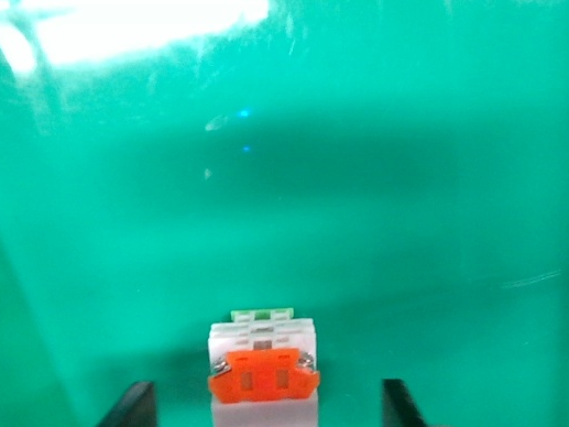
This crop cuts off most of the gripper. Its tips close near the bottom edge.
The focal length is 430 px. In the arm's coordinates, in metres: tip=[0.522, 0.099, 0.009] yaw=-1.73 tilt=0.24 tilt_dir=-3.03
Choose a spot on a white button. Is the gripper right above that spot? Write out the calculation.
White button: pixel (263, 391)
Spot straight below the gripper: (270, 412)
Offset right in the picture ≈ -0.002 m
Offset up in the picture ≈ 0.023 m
Picture right, in the arm's axes = (cos(yaw), sin(yaw)) = (cos(-1.73), sin(-1.73)) = (-0.159, -0.987)
Picture up, in the arm's axes = (-sin(yaw), cos(yaw)) = (0.987, -0.159)
Move = offset right · picture right + offset up · picture up = -0.002 · (-0.159, -0.987) + 0.023 · (0.987, -0.159) = (0.023, -0.002) m
Target = tip + move = (0.522, 0.099) + (0.023, -0.002) = (0.545, 0.097) m
Distance to move = √(0.023² + (-0.002)²) = 0.023 m
Lined up (within 0.02 m)? 0.023 ≥ 0.02, so no
